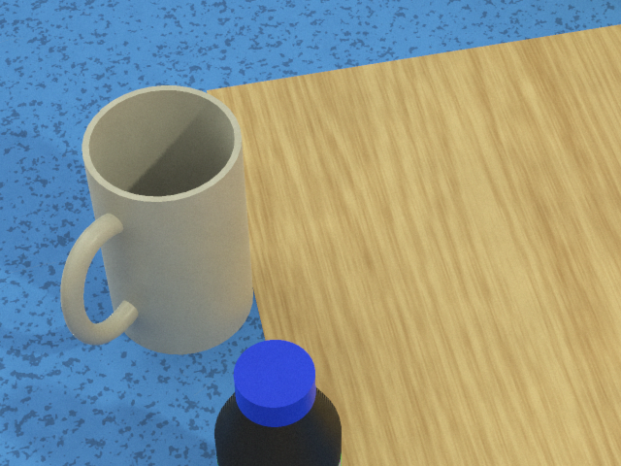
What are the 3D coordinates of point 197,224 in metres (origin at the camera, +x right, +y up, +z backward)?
(-0.049, 0.004, -0.632)

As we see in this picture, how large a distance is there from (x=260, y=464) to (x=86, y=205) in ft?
0.840

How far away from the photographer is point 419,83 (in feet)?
2.671

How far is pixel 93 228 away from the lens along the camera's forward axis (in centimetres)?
62.4

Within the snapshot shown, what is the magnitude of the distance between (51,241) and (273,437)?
247mm

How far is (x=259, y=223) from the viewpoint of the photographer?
751 millimetres

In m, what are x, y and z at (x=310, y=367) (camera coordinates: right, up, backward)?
(0.000, -0.049, -0.537)

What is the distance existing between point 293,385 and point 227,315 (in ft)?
0.537

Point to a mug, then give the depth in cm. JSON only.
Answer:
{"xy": [164, 240], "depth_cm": 63.4}

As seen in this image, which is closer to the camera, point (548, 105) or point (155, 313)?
point (155, 313)

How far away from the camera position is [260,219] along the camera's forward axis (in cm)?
75.3

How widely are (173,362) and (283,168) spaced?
13.4cm

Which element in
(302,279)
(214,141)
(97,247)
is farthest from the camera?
(302,279)

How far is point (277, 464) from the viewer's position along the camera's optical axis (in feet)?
1.792

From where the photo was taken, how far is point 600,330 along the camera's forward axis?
2.312ft

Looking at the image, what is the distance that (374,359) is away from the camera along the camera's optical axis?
696mm

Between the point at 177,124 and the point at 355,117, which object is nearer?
the point at 177,124

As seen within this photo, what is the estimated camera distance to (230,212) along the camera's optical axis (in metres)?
0.644
